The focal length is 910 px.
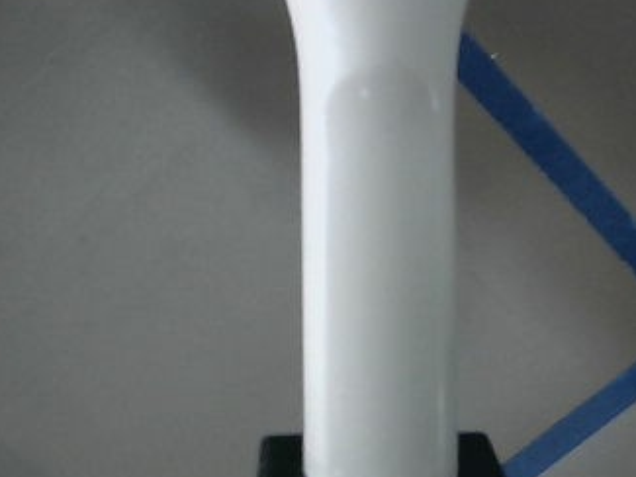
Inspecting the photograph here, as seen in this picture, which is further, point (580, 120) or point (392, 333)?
point (580, 120)

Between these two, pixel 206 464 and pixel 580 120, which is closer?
pixel 580 120

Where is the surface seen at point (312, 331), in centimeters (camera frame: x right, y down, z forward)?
(-0.1, 1.4, 13.8)

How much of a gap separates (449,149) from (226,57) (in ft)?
0.34

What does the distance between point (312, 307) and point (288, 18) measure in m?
0.10

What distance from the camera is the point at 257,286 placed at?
0.795ft

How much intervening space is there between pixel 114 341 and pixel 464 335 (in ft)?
0.31

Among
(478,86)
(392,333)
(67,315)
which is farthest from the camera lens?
(67,315)

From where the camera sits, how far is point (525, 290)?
0.24m

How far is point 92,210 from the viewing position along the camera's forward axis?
0.776ft

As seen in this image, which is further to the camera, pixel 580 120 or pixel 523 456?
pixel 523 456

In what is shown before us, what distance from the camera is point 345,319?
5.23 inches

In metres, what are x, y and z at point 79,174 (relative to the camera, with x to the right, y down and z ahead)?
(-0.062, -0.016, 0.233)

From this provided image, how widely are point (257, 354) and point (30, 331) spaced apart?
2.43 inches

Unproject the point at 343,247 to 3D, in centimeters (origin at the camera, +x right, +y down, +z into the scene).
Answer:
(0.4, 0.1, 13.2)

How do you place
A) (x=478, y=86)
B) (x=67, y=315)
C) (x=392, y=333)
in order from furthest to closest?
(x=67, y=315)
(x=478, y=86)
(x=392, y=333)

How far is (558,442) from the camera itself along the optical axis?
0.834ft

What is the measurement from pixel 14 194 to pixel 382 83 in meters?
0.14

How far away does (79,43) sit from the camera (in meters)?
0.22

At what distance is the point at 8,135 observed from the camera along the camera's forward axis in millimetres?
230

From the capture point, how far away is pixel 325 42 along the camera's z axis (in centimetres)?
12.9

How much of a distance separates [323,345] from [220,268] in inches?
4.29

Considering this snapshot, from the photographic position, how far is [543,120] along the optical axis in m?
0.23
